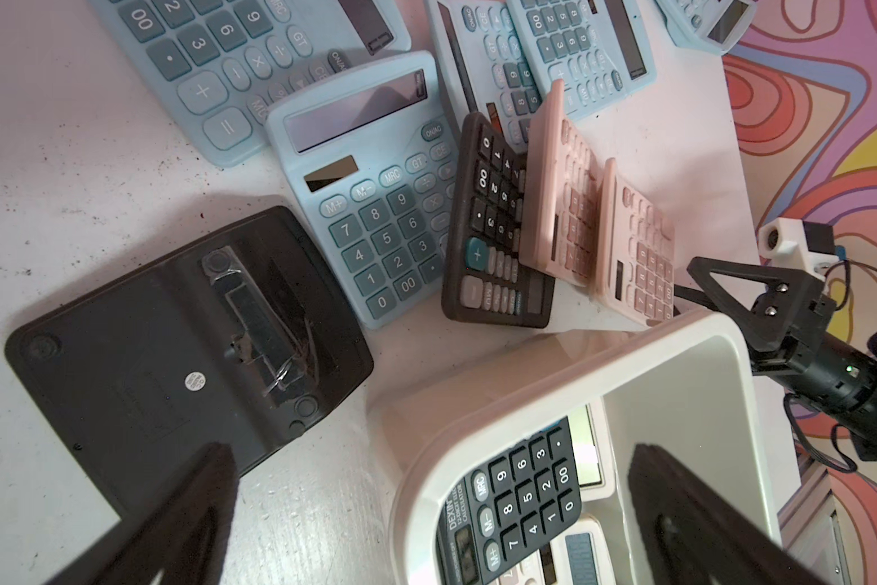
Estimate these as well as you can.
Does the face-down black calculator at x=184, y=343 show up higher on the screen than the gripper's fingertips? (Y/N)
Y
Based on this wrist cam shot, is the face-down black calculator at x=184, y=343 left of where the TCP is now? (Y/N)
Y
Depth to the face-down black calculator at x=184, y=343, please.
about 19.5 cm
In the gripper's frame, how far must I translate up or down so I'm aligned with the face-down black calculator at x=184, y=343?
down by 3.9 cm
